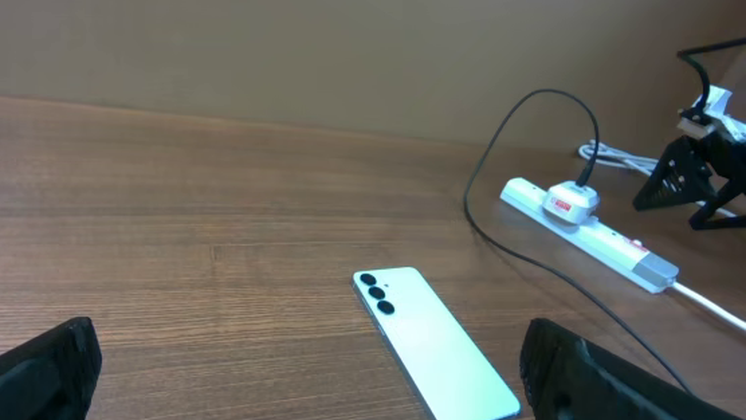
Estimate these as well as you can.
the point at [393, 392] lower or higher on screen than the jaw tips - lower
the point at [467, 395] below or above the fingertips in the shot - below
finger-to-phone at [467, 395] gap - 25 cm
